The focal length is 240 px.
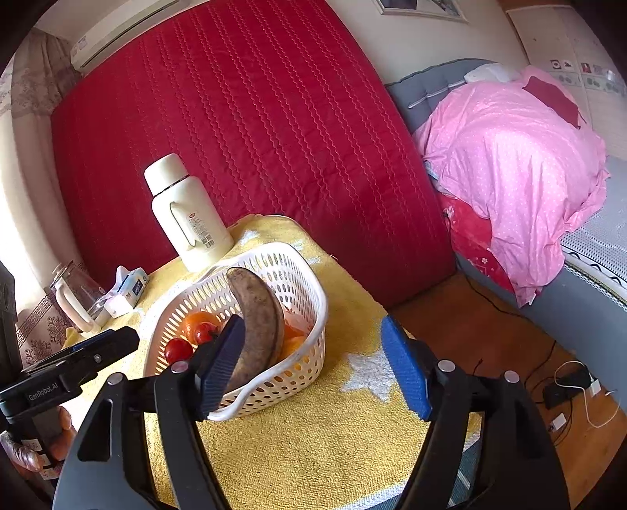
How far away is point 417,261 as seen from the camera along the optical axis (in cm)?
106.5

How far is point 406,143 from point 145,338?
1.159 meters

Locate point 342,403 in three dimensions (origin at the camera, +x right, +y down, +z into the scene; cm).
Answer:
(2.4, 10.9, 15.6)

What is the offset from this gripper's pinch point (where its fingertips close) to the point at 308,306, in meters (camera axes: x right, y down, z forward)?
(-0.003, 0.007, 0.081)

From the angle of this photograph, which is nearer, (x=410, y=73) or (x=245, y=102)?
(x=245, y=102)

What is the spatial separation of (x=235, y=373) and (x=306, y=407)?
0.063 m

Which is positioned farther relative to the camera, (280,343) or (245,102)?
(245,102)

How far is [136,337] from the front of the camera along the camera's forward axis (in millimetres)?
131

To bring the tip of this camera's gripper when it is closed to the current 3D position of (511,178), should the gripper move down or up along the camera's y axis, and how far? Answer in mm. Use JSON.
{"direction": "up", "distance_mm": 307}

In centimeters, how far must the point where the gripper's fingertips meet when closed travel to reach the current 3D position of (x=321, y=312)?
1.3

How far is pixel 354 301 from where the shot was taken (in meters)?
0.246

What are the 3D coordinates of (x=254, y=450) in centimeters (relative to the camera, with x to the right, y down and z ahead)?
(-4.2, 14.6, 13.6)

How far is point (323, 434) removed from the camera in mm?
136

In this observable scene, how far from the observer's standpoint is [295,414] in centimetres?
15.7

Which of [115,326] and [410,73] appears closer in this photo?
[115,326]

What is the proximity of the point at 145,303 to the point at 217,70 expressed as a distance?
1.011 metres

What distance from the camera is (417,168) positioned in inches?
38.45

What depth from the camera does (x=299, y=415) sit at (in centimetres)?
15.5

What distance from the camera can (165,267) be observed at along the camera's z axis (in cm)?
55.3

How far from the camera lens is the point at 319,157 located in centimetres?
93.5

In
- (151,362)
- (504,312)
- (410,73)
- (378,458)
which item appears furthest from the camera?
(410,73)

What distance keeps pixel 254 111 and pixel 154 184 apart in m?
0.669

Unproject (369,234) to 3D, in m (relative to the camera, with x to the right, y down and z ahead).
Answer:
(0.252, -0.099, 1.012)

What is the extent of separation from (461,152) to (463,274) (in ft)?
1.998

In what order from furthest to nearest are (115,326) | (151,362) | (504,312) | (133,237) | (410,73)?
(410,73) > (133,237) > (504,312) > (115,326) > (151,362)

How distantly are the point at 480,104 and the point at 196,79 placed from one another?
4.312ft

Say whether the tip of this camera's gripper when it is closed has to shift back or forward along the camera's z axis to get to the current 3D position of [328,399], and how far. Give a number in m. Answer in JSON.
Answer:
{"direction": "forward", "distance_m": 0.032}
